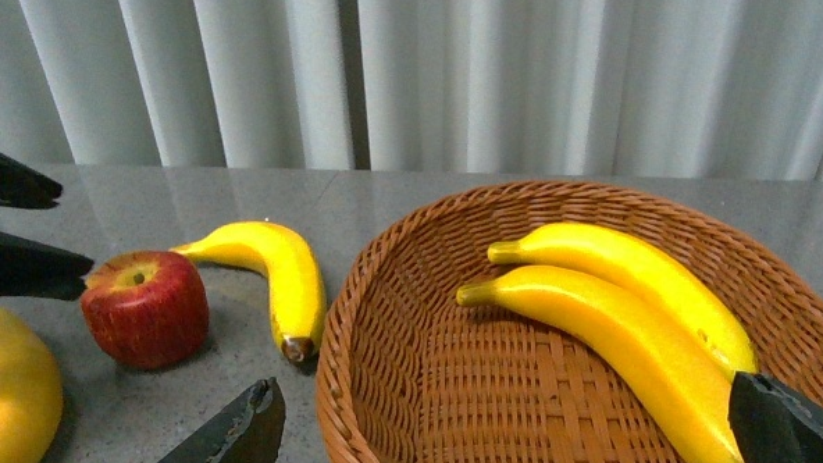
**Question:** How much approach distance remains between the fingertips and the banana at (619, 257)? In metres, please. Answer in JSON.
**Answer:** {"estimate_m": 0.24}

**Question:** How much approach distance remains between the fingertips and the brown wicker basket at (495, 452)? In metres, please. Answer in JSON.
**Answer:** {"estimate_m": 0.12}

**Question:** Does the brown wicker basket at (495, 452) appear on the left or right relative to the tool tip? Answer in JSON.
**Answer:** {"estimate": "right"}

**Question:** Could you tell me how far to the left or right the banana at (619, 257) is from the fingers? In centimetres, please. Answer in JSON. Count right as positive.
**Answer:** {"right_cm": 11}

